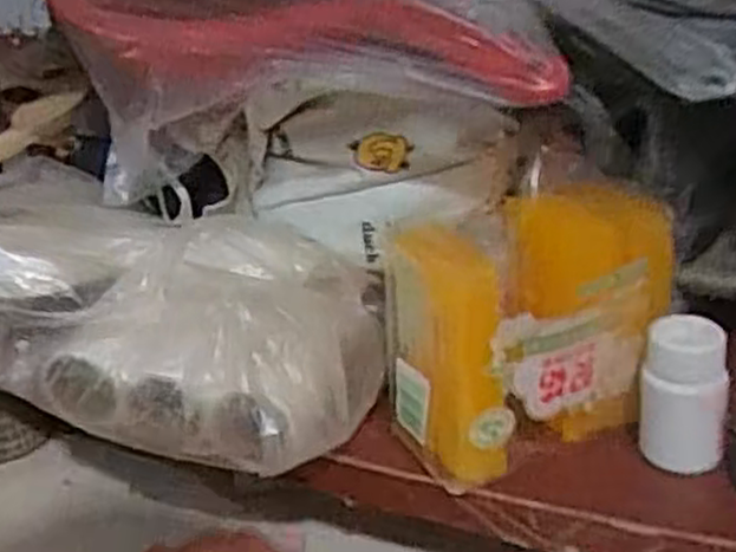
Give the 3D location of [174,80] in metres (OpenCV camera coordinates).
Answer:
(-0.095, -0.095, 0.438)

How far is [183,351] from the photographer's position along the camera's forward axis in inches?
17.21

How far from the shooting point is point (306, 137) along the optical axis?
480 mm

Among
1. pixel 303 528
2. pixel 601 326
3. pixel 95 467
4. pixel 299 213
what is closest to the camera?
pixel 601 326

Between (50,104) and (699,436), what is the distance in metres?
0.442

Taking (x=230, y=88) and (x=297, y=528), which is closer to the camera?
(x=230, y=88)

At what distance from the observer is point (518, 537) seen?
43.3 centimetres

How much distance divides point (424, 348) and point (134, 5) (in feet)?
0.753

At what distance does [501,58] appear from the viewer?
1.293 feet

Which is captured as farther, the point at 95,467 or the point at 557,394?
the point at 95,467

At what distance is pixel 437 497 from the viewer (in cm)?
43.9

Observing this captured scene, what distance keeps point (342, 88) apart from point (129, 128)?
0.394 feet

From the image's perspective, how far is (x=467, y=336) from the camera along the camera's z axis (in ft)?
1.328

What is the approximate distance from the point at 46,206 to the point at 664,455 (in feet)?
1.131

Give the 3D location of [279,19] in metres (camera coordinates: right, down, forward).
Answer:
(-0.043, -0.123, 0.433)

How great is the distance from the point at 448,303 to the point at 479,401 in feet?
0.151

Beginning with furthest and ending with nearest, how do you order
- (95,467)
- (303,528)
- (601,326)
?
(95,467) → (303,528) → (601,326)

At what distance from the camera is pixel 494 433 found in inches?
16.47

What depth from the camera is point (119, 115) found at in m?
0.471

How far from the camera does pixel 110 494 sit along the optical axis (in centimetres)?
60.0

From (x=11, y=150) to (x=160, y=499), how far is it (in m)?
0.242

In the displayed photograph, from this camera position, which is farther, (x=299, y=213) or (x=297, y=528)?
(x=297, y=528)

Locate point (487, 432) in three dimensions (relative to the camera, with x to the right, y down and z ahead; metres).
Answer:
(0.054, 0.071, 0.418)
